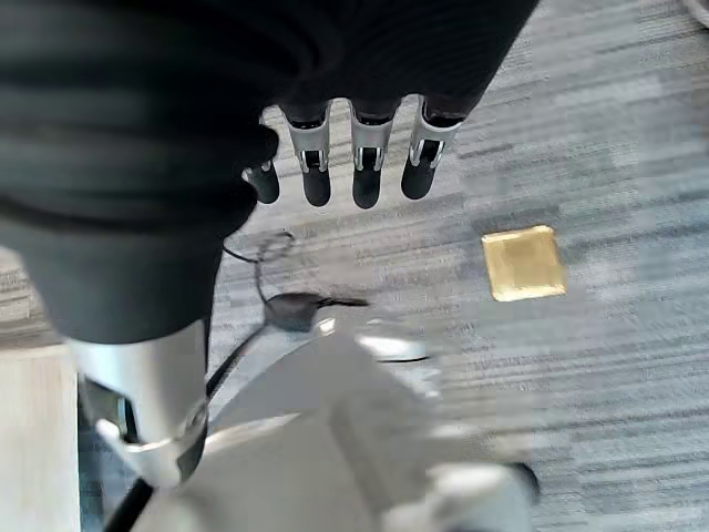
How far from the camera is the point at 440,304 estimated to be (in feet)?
1.88

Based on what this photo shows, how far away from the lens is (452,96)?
0.312ft

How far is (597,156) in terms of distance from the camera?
0.56 metres

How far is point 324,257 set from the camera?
61.4 cm

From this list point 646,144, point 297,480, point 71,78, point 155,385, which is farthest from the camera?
point 646,144

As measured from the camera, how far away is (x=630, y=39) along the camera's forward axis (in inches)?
21.78

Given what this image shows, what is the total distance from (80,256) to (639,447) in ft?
2.36

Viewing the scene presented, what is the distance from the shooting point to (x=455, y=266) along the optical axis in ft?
1.89

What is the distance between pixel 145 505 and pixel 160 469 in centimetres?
8.6

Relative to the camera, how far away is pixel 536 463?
0.54 m

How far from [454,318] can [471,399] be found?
12.9cm

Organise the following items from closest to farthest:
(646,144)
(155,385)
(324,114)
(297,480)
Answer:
(155,385), (324,114), (297,480), (646,144)

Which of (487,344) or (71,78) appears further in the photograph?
(487,344)

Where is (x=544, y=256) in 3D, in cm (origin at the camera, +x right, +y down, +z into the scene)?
(32.4, -4.2, 55.2)

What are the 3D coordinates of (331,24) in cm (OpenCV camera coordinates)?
(-0.1, -4.5, 6.1)

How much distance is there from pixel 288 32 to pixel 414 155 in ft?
0.36

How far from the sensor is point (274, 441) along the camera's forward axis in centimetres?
23.2

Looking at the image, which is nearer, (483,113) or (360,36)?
(360,36)

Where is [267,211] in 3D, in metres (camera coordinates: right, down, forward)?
(-0.130, -0.133, 0.646)

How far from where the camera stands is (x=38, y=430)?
0.48 m

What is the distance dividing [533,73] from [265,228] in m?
0.52

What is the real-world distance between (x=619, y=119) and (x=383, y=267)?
43.9 centimetres

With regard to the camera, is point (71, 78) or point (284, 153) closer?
point (71, 78)
